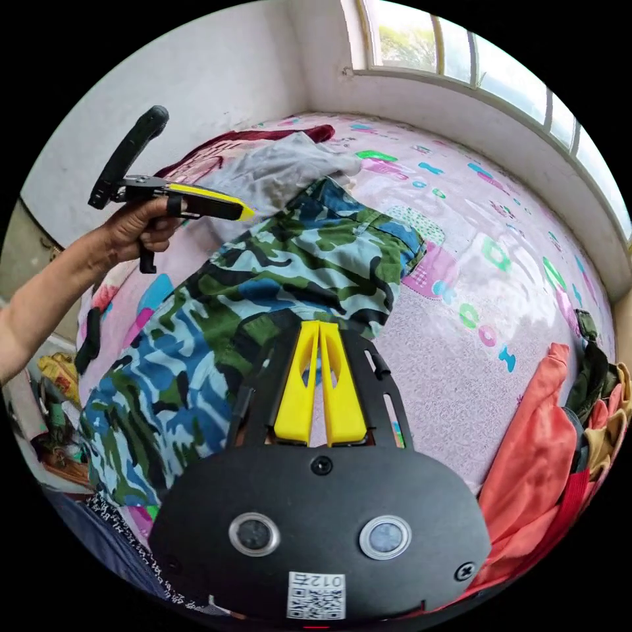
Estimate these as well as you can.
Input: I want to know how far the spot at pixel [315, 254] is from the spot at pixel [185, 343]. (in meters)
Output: 0.286 m.
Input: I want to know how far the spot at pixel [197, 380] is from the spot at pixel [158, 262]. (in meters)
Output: 0.467 m.
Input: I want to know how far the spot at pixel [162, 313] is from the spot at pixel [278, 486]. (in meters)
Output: 0.420 m.
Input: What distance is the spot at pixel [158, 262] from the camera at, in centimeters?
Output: 44.9 cm.
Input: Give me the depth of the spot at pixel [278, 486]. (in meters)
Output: 0.039 m.
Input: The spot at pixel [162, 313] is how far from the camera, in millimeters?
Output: 310 mm.
